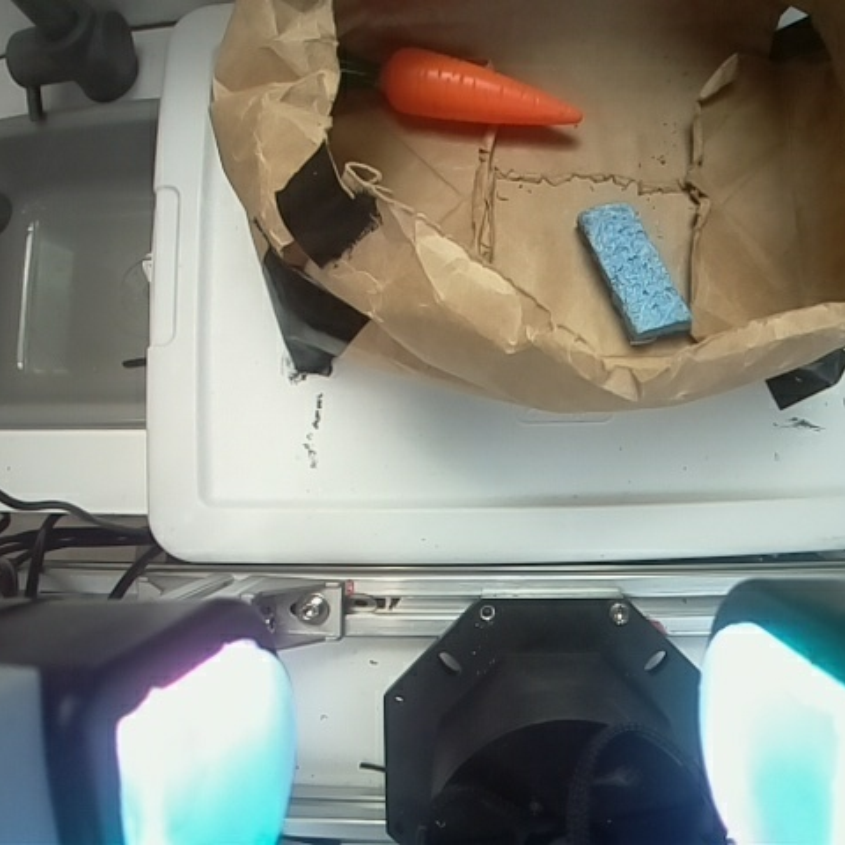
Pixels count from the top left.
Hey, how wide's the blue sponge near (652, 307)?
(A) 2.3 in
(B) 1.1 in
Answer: B
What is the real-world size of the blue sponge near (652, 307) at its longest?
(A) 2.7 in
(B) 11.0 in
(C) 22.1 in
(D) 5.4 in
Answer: A
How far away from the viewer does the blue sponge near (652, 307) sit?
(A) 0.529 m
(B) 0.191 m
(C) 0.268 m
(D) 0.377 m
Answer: C
